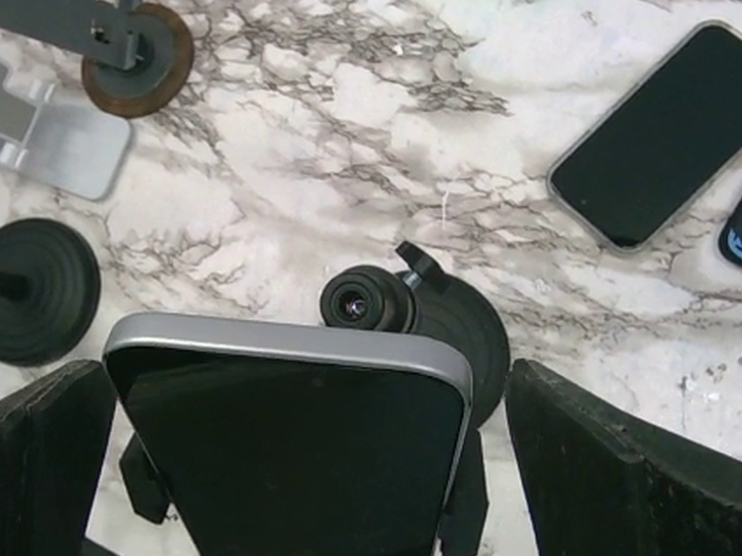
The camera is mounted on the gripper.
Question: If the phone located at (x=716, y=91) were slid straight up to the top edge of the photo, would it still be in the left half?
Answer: No

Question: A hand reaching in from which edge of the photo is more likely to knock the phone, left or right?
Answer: Right

